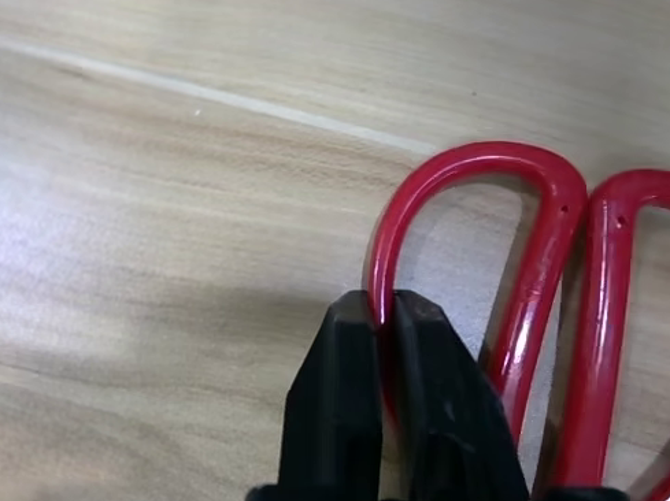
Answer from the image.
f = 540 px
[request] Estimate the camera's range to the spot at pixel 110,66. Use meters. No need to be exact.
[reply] 0.14
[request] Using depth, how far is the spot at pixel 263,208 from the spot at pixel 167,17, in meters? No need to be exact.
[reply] 0.06
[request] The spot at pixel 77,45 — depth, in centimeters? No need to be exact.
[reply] 14
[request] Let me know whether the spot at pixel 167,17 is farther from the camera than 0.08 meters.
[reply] Yes.
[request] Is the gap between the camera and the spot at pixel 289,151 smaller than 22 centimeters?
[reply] Yes.
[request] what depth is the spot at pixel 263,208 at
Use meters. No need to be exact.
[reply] 0.13
